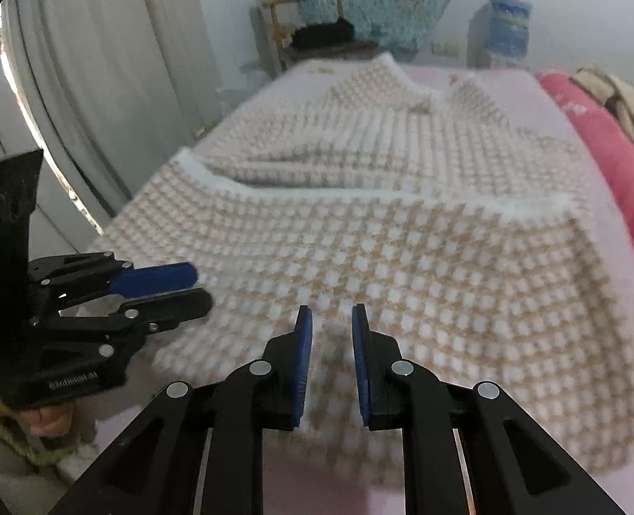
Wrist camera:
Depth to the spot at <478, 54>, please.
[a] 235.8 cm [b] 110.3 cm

[b] 110.3 cm

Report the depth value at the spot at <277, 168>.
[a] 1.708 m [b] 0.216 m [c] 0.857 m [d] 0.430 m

[b] 0.216 m

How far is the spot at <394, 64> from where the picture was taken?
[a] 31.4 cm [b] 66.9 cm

[a] 31.4 cm

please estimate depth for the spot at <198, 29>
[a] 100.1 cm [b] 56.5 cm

[a] 100.1 cm

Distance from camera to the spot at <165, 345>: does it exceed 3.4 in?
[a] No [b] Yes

[b] Yes

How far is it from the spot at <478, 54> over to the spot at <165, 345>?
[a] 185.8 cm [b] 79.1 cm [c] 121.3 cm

[a] 185.8 cm

